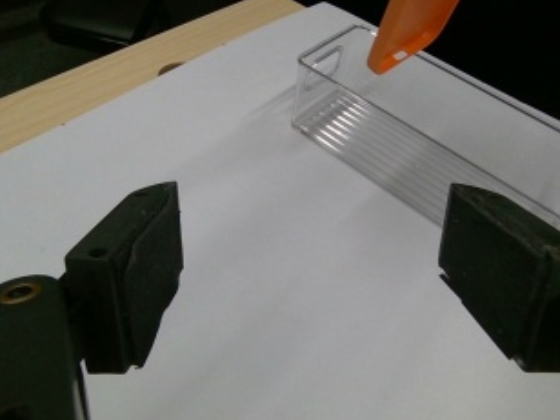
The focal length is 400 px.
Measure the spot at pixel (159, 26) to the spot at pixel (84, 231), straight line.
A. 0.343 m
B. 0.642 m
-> B. 0.642 m
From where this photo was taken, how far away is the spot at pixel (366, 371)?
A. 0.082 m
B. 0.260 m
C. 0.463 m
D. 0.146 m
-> B. 0.260 m
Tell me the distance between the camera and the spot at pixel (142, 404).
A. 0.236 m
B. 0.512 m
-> A. 0.236 m
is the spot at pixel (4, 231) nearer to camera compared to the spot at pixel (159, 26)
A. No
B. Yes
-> B. Yes
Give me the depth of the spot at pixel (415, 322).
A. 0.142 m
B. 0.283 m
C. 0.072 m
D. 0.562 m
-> B. 0.283 m
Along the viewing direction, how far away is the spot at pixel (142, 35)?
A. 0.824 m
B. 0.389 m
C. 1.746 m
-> A. 0.824 m
